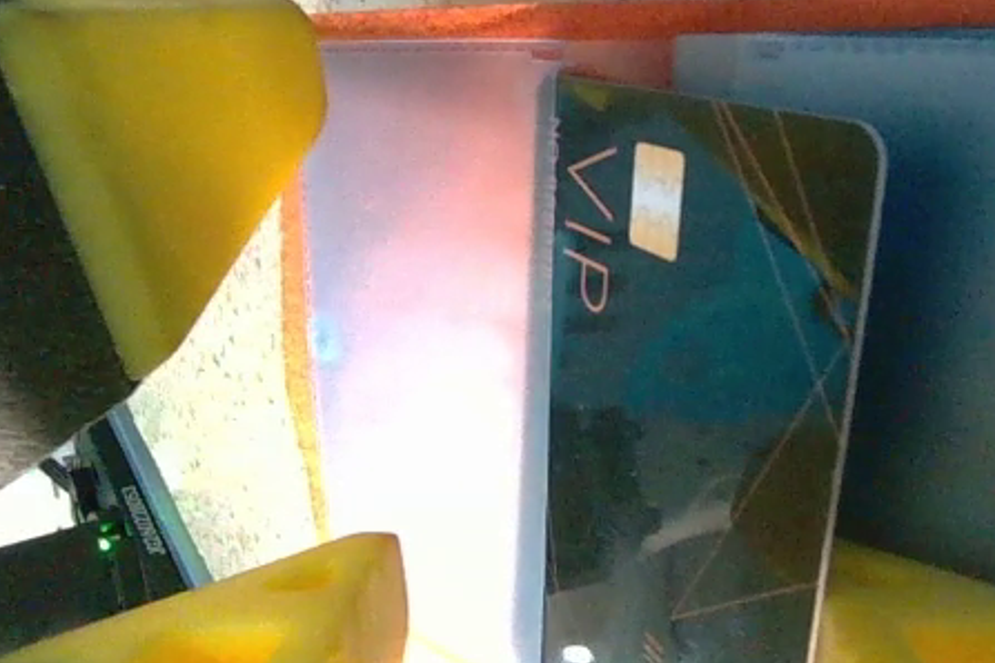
Q: Side offset from my fingertips to the dark VIP card at (x=713, y=381)?
A: Right by 0.012 m
Q: Would the jaws have to travel up or down in the wrist-cam image to be aimed directly at the dark VIP card at (x=713, y=381)?
A: Up
